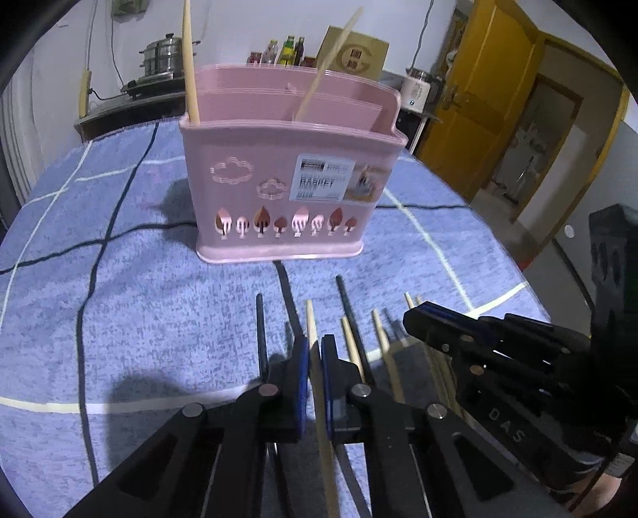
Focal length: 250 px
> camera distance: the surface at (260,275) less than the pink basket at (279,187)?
No
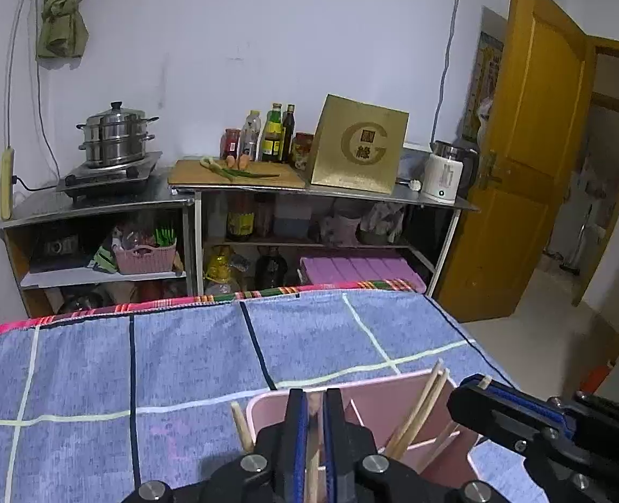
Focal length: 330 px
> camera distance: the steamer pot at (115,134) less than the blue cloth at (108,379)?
No
